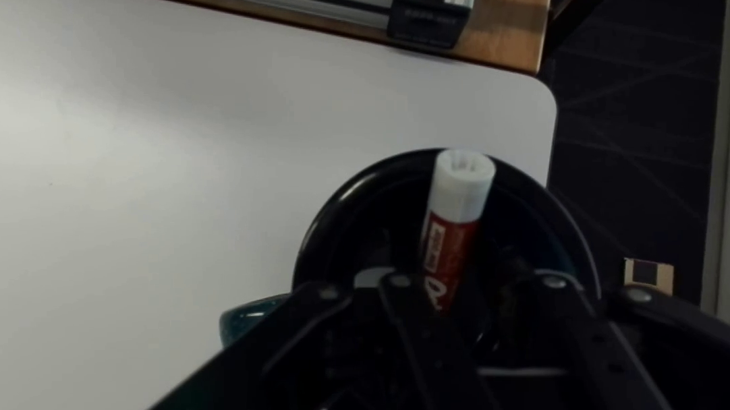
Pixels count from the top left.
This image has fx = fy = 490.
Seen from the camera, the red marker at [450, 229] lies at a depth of 6.5 in.
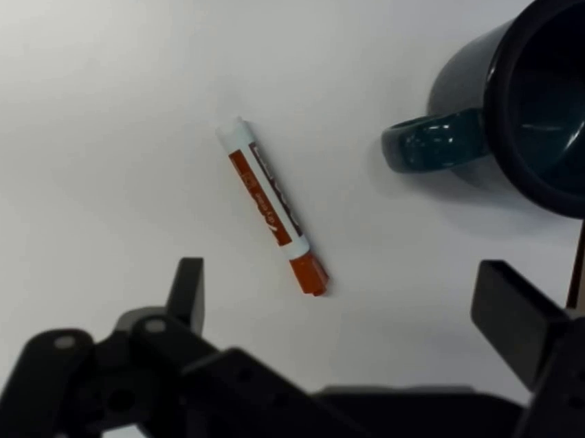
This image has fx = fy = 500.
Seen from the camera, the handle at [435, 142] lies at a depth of 9.7 in.
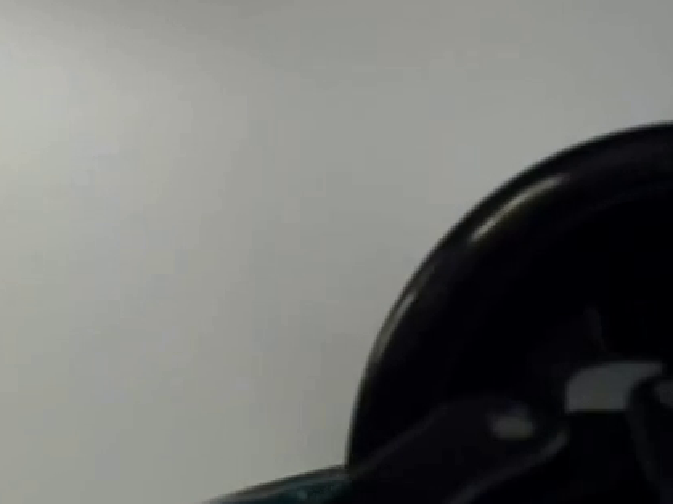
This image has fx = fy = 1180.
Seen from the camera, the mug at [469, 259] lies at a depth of 6.7 in.
